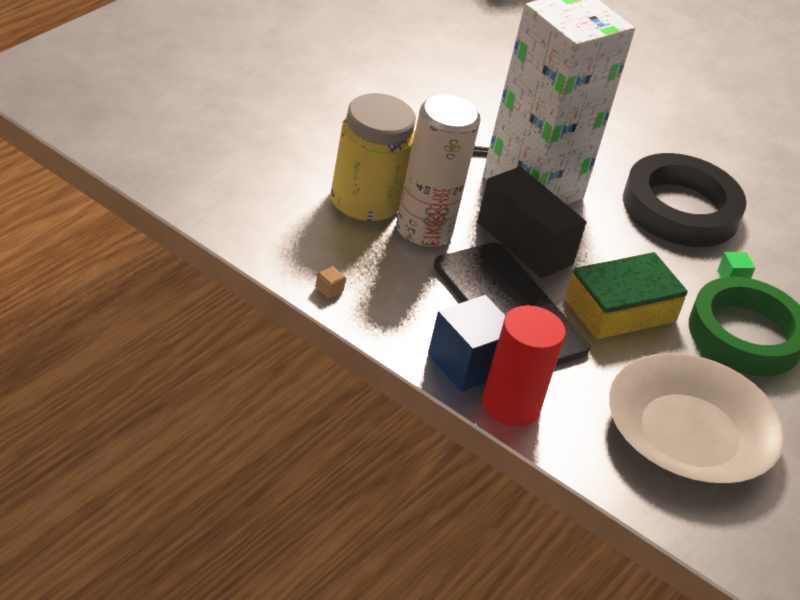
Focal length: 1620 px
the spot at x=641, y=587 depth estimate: 2.1 metres
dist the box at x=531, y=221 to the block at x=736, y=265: 0.2 metres
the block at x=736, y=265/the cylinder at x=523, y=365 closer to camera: The cylinder
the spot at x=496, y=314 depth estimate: 1.3 metres
